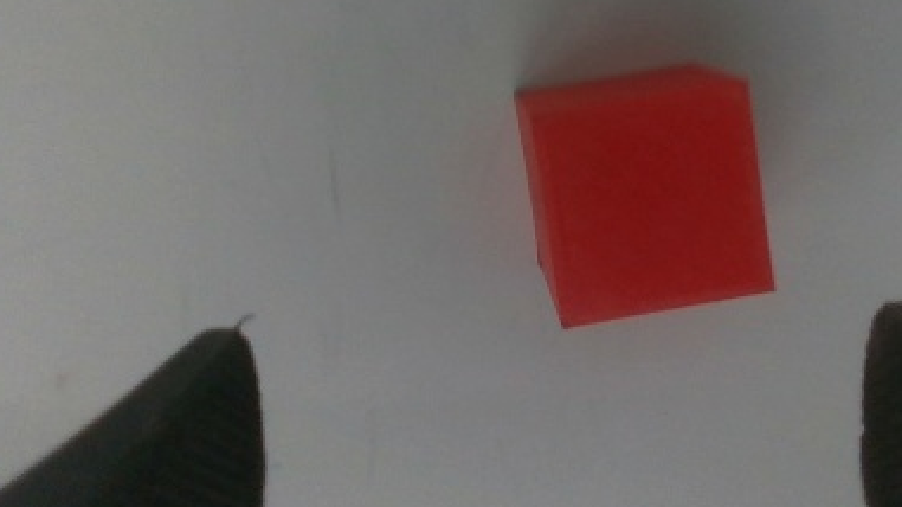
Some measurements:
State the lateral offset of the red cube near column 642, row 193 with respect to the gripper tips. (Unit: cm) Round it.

2 to the right

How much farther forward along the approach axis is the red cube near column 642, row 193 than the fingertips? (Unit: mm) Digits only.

109

